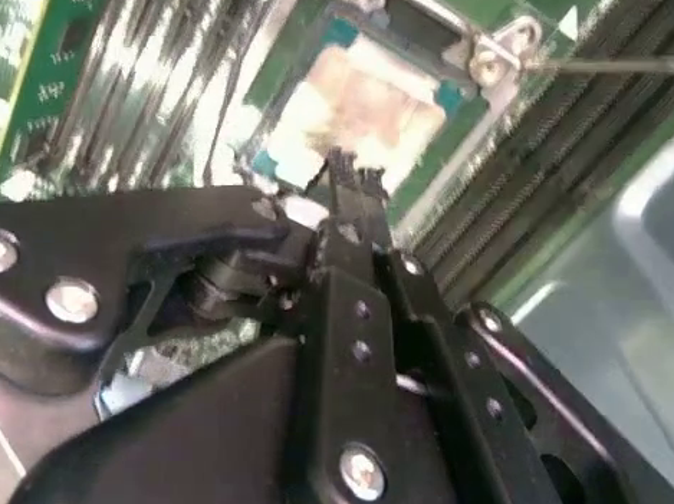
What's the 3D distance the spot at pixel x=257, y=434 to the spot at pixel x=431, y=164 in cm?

Straight line: 13.0 centimetres.

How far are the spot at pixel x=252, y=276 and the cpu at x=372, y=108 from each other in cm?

Roughly 7.9 centimetres.

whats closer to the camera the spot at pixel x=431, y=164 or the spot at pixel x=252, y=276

The nearer one is the spot at pixel x=252, y=276.

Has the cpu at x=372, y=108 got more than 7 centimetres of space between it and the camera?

yes

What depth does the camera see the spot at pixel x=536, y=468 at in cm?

8.0 centimetres or so.

